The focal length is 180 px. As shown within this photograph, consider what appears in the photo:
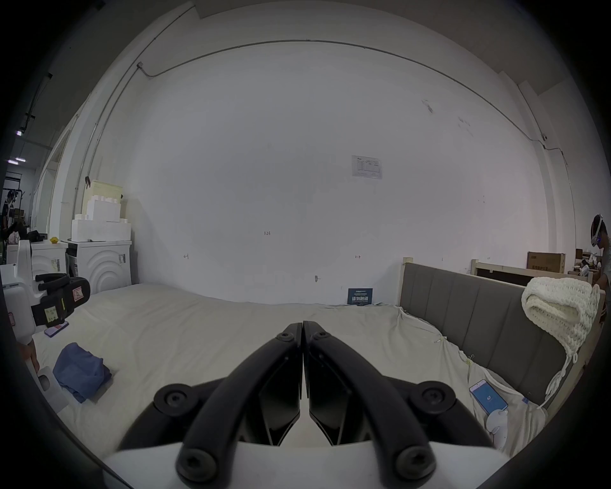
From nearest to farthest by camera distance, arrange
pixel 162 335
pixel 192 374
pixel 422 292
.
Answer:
pixel 192 374
pixel 162 335
pixel 422 292

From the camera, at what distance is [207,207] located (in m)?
1.175

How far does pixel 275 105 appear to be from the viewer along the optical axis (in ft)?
3.796

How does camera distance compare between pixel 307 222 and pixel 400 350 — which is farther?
pixel 307 222

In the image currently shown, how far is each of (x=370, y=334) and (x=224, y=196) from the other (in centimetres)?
123.0

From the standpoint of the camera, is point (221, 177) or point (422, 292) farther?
point (221, 177)

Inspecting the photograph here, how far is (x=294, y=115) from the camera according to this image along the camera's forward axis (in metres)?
1.160

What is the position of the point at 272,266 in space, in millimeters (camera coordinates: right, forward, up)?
(-222, 1176, -144)

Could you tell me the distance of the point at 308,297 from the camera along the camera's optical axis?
3.854ft

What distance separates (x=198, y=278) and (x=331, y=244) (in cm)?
99.2

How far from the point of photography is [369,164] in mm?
1169

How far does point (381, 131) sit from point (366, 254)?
3.207ft

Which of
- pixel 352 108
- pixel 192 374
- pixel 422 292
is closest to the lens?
pixel 192 374

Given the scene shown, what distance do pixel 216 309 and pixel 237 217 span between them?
619mm

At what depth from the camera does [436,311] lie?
670mm

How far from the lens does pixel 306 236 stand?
1.176 meters

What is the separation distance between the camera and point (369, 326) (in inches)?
30.82

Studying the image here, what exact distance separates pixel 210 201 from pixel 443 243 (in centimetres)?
181.1

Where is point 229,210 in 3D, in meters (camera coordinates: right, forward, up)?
(-0.533, 1.175, 0.242)

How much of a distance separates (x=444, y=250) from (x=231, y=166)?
1.762m

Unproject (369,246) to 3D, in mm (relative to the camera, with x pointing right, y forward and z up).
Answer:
(429, 1175, -8)

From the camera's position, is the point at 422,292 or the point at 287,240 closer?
the point at 422,292

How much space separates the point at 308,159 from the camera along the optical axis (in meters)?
1.169
